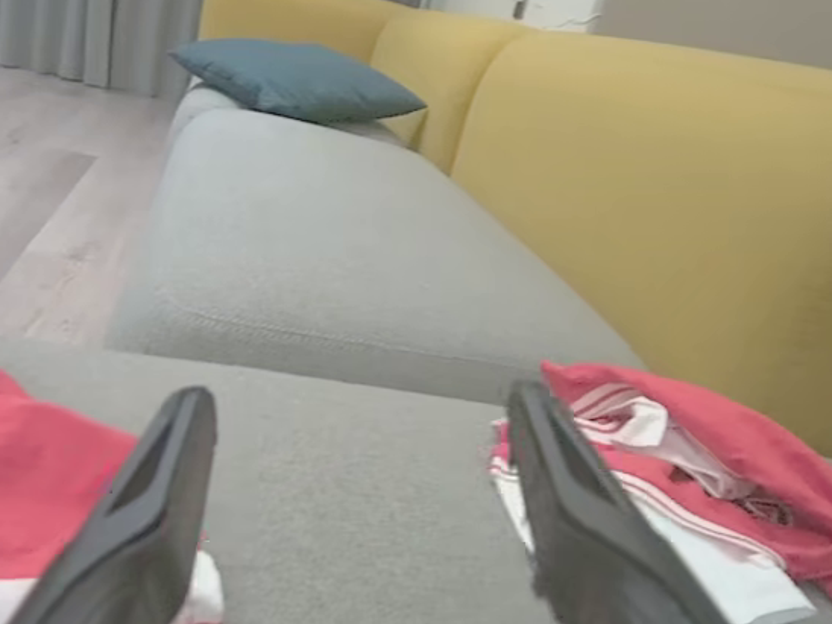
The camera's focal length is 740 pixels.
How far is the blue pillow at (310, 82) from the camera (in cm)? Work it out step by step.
Physical size ~ 64.2 cm
Opposite edges: (171, 54), (424, 105)
Size in pixels = sqrt((424 - 171)**2 + (105 - 54)**2) = 258 px
Depth = focal length * physical size / size in pixels = 740 * 64.2 / 258 = 184.1 cm
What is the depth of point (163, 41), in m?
3.524
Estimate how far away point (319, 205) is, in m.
0.943
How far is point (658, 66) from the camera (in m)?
1.034
